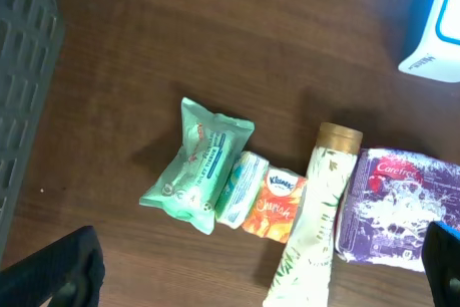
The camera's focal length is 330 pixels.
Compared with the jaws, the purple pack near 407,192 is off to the right.
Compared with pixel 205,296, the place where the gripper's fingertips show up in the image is higher.
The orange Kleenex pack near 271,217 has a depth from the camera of 34.6 cm.
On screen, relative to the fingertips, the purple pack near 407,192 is higher.
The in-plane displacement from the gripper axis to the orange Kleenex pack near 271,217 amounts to 0.7 cm to the right and 16.6 cm down.
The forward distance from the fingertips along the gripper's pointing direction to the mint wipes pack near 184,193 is 18.7 cm.
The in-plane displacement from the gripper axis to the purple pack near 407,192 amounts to 14.7 cm to the right and 13.5 cm down.
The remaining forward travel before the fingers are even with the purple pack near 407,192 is 20.1 cm.
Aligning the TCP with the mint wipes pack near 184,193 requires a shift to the left.
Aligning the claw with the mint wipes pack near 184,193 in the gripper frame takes 7.8 cm to the left and 12.7 cm down.
